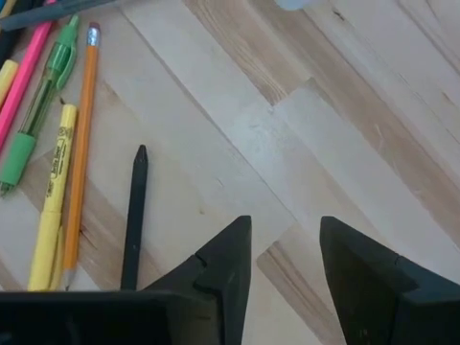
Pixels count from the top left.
**Quick one: is the black pencil seen at (140,162) leftward of the tool tip?
a) No
b) Yes**
b

**How far do the fingertips need to slide left or right to match up with the yellow highlighter seen at (44,279)?
a) right 145 millimeters
b) left 145 millimeters**
b

**Determine the axial distance between the fingertips and the black pencil seen at (140,162).
a) 240 millimeters
b) 504 millimeters
c) 1058 millimeters
d) 115 millimeters**
d

